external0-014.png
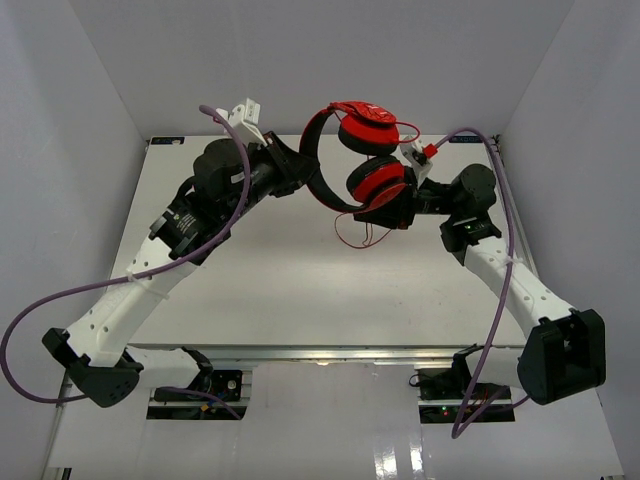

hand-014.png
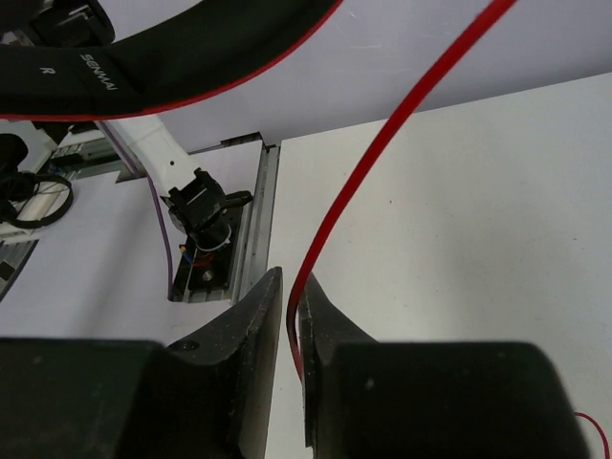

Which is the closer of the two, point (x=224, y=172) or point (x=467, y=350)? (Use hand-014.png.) point (x=467, y=350)
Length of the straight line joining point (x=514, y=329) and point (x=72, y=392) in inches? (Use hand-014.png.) 19.4 inches
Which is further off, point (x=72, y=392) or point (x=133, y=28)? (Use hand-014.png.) point (x=133, y=28)
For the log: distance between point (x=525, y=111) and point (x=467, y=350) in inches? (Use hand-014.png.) 31.5 inches
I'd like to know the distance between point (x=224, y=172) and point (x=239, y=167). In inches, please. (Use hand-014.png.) 1.4 inches
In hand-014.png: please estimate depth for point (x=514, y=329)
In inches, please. 17.2 inches
